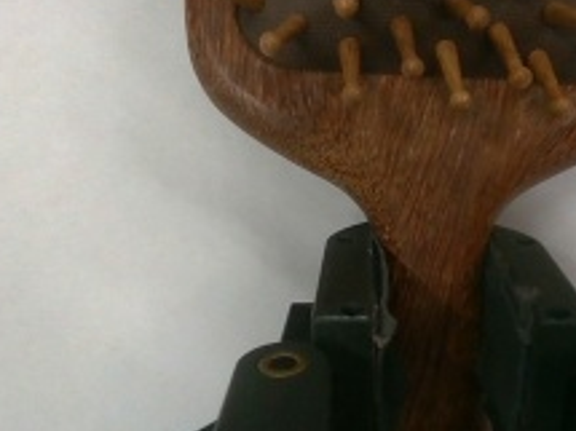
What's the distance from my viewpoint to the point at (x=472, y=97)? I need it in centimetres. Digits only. 7.7
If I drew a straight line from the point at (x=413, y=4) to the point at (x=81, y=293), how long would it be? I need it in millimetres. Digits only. 89
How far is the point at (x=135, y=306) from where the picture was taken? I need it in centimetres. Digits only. 12.6
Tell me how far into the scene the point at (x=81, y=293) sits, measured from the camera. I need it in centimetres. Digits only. 12.7
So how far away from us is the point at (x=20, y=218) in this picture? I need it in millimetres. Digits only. 132
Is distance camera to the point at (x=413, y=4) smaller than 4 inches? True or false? True.
